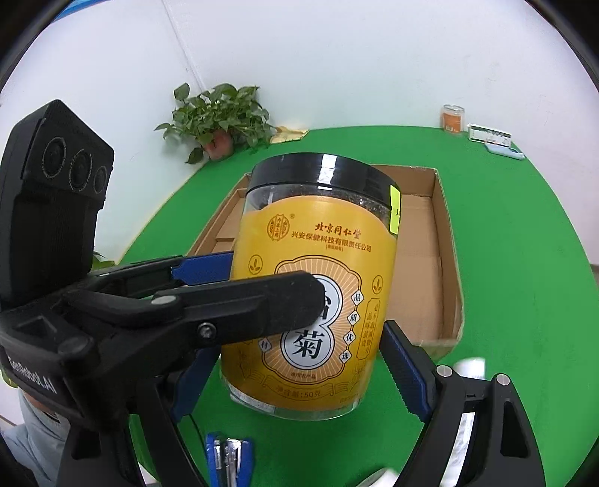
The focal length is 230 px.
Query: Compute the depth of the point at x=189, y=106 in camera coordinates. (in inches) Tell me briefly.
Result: The camera is 27.5 inches from the point at x=189, y=106.
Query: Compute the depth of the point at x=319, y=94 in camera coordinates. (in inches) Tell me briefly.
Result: The camera is 28.4 inches from the point at x=319, y=94.
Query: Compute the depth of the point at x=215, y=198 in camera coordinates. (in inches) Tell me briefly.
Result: The camera is 26.3 inches from the point at x=215, y=198.
